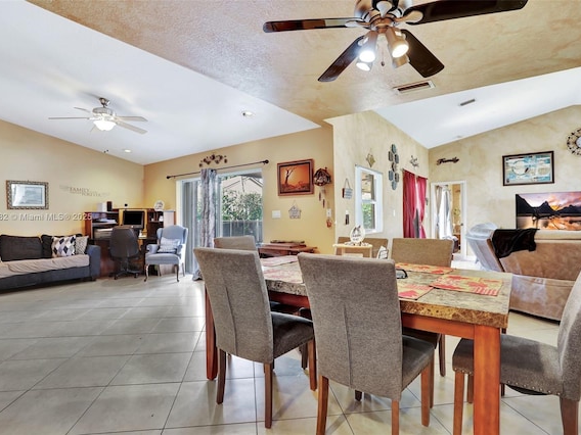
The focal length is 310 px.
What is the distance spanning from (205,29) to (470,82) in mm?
2161

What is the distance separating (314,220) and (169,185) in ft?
12.3

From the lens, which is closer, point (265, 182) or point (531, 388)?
point (531, 388)

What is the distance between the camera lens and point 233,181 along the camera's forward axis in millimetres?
6133

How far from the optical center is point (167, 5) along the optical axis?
1.71m

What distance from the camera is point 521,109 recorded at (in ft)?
19.7

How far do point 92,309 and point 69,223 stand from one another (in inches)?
113

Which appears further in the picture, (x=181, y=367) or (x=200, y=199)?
(x=200, y=199)

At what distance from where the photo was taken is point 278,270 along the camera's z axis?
209 cm

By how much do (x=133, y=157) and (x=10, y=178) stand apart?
2.00 metres

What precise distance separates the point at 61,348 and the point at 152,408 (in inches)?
57.2

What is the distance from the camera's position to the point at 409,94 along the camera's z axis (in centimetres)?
292

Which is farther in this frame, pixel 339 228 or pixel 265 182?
pixel 265 182

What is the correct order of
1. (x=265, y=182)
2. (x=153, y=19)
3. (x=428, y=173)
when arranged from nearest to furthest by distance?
(x=153, y=19), (x=265, y=182), (x=428, y=173)

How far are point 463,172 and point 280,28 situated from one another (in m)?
7.35

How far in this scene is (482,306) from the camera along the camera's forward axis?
1.23 meters

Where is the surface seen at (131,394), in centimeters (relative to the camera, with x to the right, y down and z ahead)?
(-102, 114, 198)

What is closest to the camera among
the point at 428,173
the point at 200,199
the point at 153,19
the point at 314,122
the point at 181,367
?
the point at 153,19

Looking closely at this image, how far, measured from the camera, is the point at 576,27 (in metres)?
1.87

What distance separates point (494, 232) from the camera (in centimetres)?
339

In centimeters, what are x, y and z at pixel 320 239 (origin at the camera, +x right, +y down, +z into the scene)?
(40, 29, 414)

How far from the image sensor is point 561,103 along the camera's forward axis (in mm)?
6245

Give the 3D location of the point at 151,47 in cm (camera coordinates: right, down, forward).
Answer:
(-97, -119, 216)
